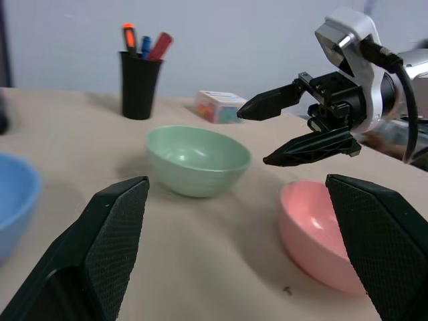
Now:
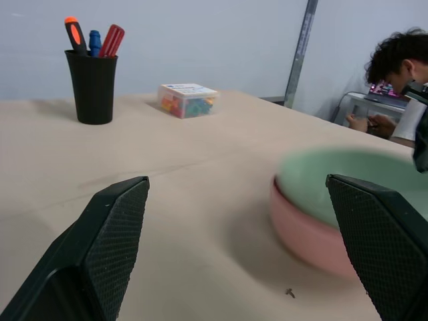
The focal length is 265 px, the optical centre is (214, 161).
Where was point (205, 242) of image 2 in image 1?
[216, 233]
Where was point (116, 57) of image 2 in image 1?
[162, 60]
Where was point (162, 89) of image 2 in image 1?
[200, 95]
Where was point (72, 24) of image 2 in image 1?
[129, 29]
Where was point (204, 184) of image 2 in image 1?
hidden
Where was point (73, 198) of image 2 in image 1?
[108, 179]
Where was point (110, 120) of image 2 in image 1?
[149, 117]
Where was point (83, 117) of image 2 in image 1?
[126, 111]
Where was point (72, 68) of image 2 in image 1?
[123, 67]
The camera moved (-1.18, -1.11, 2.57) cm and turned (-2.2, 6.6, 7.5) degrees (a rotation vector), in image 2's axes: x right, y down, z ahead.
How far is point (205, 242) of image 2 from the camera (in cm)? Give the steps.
In image 1: (216, 233)
Lens distortion: small
Without the rotation = (216, 233) rotated by (2.2, -6.6, -7.5) degrees = (194, 224)
Parallax in y = 224 - 242 = -18 px
Pixels from centre = 224 - 161 = 63 px
Depth = (focal length * move down - pixels from centre * move ahead) / parallax = (265 * (-1.11) - 63 * 2.57) / (-18) = (-294.15 - 161.91) / (-18) = -456.06 / (-18) = 25.3 cm
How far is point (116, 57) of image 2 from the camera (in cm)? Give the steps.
In image 1: (162, 60)
Lens distortion: small
Without the rotation = (162, 60) rotated by (2.2, -6.6, -7.5) degrees = (114, 55)
Parallax in x = 114 - 116 = -2 px, too small to triangulate
Depth by eye: about 45.5 cm
